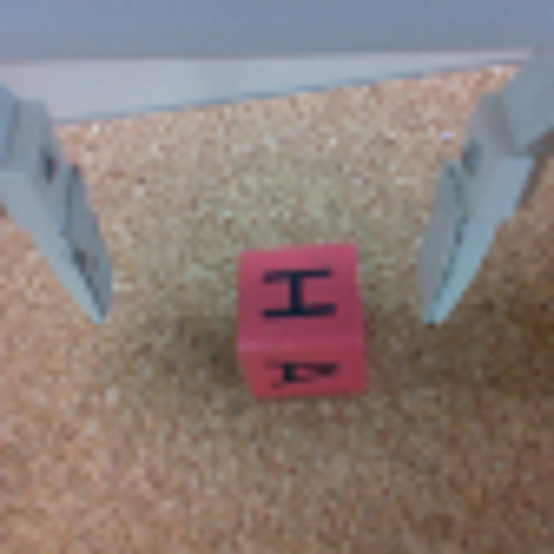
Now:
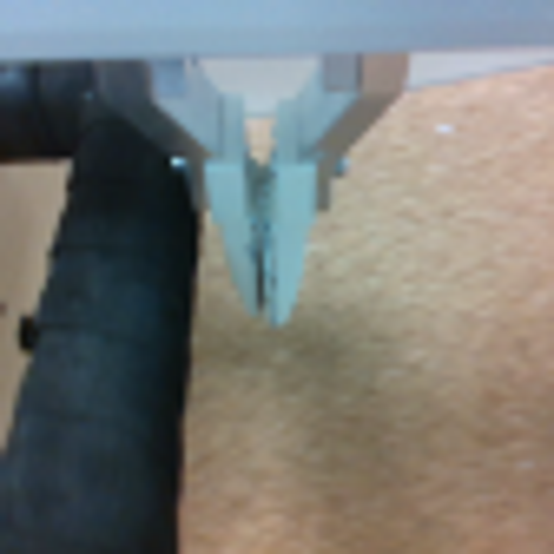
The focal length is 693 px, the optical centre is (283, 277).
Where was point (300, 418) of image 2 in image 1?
out of view
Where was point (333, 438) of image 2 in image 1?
out of view
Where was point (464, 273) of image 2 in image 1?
out of view
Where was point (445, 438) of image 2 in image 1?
out of view
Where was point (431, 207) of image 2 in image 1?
out of view
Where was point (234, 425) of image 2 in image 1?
out of view
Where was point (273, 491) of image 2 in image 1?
out of view
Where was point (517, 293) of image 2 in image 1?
out of view
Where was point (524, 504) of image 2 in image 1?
out of view
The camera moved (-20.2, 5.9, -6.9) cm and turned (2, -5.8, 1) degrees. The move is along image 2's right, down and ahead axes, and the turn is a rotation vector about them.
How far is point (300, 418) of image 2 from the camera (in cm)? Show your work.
In image 1: out of view, so can't triangulate
Depth by eye ≈ 27.9 cm
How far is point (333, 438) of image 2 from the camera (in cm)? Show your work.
In image 1: out of view, so can't triangulate
Depth by eye ≈ 27.2 cm
